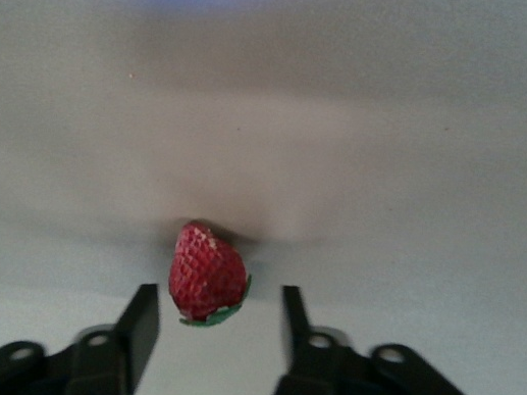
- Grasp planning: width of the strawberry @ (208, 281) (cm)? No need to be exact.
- About 3 cm
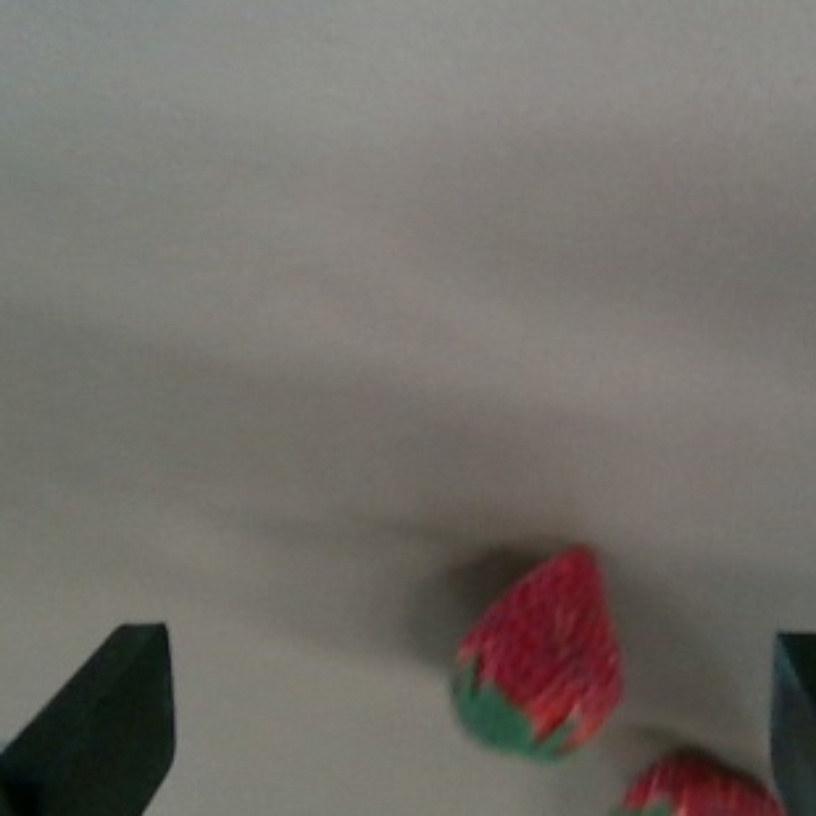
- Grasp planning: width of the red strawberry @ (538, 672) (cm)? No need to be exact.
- About 3 cm
